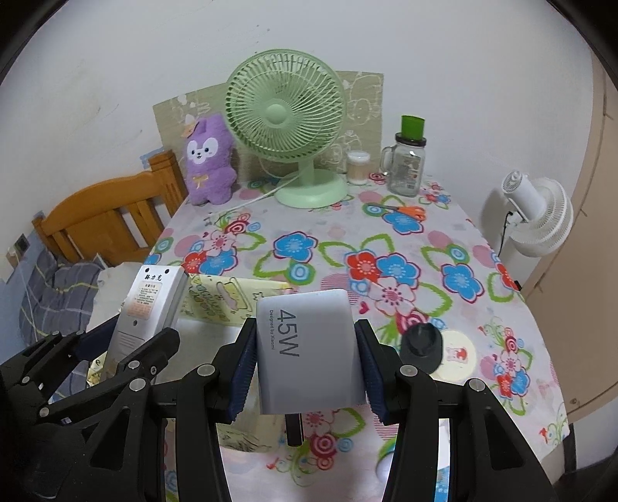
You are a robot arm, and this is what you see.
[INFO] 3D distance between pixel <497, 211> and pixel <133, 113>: 126.1 centimeters.
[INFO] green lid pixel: <413, 127>
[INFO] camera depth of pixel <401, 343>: 26.3 centimeters.
